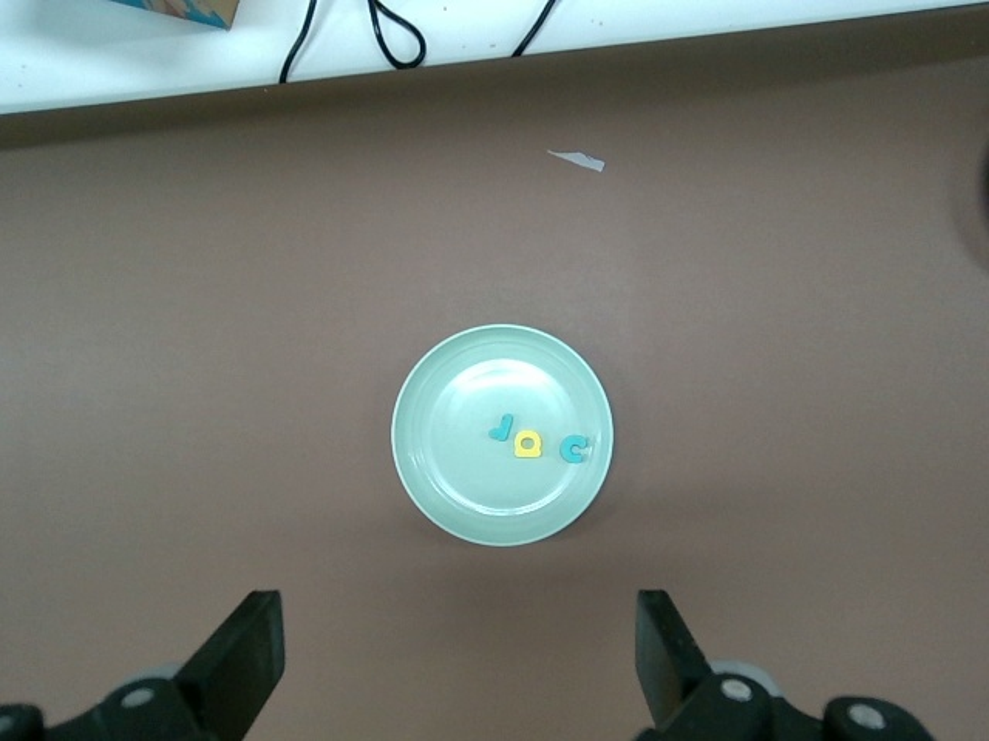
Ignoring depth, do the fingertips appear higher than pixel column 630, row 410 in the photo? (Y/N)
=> N
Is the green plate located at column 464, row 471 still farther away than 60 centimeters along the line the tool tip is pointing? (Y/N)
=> N
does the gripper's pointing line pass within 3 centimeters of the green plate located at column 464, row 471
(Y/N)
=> N
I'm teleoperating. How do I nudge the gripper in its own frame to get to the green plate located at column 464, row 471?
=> left 2.2 centimeters, down 5.8 centimeters, forward 38.2 centimeters
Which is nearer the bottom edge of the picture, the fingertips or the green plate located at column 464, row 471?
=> the fingertips
